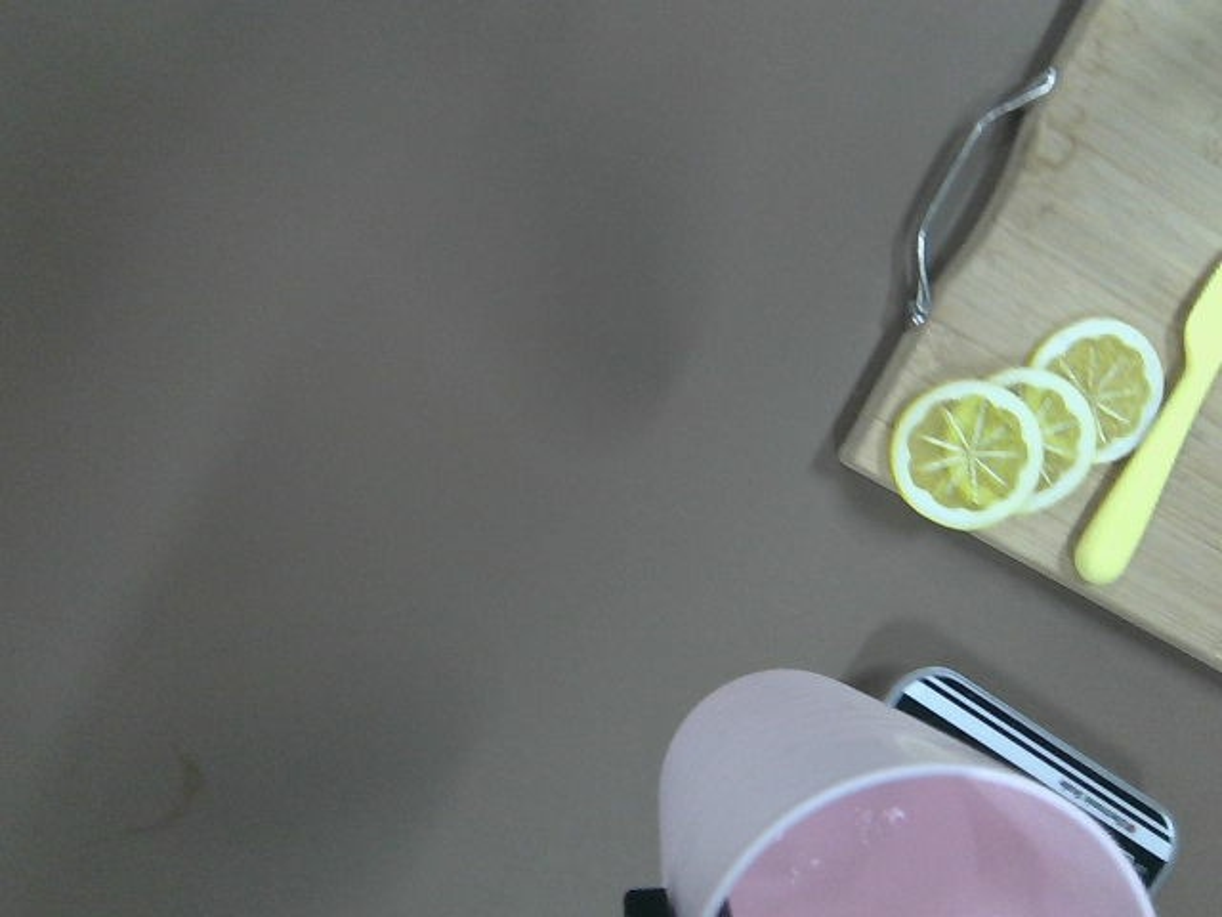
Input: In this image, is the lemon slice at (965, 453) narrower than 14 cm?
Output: yes
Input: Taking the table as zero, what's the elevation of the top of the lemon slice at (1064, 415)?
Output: 2.6 cm
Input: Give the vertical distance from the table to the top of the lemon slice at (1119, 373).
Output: 2.1 cm
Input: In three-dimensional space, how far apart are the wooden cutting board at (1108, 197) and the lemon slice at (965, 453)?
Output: 11.8 cm
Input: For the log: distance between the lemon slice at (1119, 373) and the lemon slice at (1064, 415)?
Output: 3.2 cm
